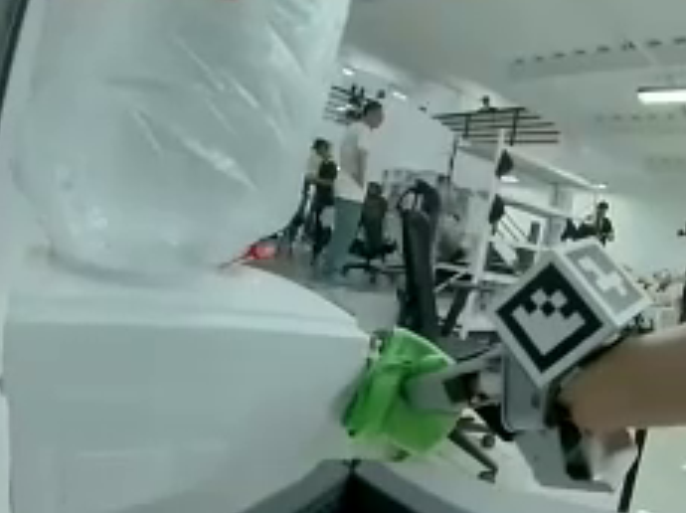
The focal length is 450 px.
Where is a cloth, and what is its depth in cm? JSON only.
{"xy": [383, 419], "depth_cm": 37.7}
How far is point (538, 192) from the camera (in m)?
4.452
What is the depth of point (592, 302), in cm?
24.9
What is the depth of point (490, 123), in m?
4.975
